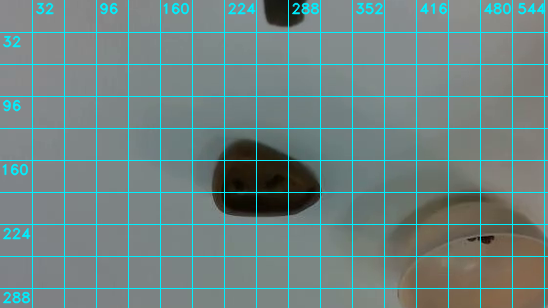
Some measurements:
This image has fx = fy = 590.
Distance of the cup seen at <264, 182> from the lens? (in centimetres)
53.4 cm, roughly.
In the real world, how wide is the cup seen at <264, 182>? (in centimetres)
Something like 9.0 cm.
